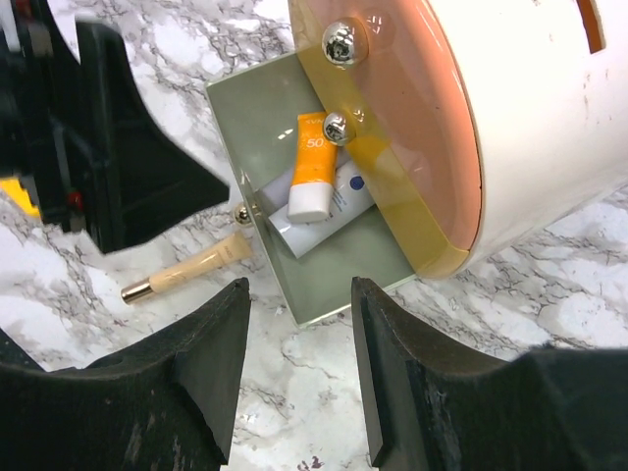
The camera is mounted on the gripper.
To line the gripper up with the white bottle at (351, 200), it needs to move 3.5 cm to the right.
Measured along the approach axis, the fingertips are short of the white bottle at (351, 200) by 14.8 cm.
